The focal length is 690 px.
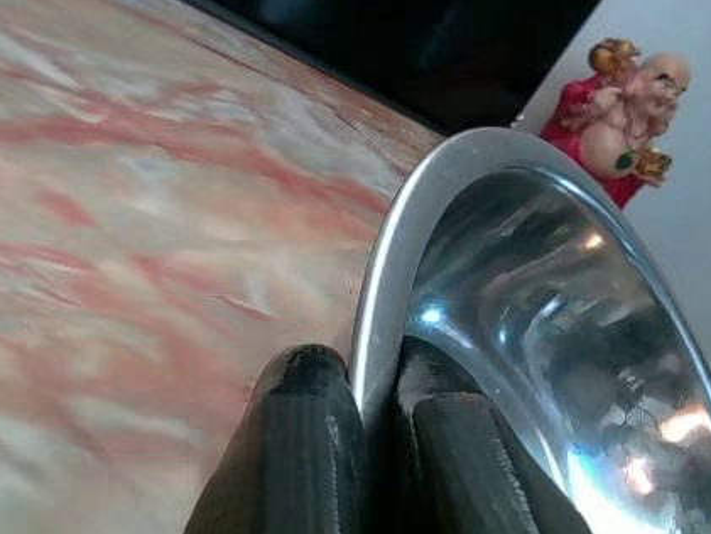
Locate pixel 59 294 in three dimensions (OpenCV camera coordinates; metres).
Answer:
(-0.106, 0.010, 0.237)

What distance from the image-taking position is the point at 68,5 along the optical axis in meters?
0.515

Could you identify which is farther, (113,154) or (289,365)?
(113,154)

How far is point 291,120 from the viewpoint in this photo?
57.6 cm

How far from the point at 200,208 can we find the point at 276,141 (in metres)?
0.174

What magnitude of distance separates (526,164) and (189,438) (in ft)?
0.436

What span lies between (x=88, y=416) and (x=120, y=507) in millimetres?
33

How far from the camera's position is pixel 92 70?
431 mm

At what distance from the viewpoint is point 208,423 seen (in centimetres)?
22.4

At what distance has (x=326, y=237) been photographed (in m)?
0.413

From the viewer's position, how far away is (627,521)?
19.7cm

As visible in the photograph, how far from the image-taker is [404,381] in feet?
0.282

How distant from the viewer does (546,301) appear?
7.48 inches

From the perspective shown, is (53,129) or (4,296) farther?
(53,129)

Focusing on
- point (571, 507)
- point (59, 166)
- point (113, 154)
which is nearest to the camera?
point (571, 507)

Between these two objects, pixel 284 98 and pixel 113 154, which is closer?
pixel 113 154

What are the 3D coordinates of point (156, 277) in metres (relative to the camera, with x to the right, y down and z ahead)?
(-0.083, 0.005, 0.280)

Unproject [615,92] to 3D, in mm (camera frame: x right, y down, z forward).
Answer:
(512, -343, 1425)

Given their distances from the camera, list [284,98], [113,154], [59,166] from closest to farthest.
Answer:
[59,166] → [113,154] → [284,98]

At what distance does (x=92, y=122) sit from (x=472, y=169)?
0.973 ft

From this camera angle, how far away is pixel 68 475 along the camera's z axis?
17.7 cm

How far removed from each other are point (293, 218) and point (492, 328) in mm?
240
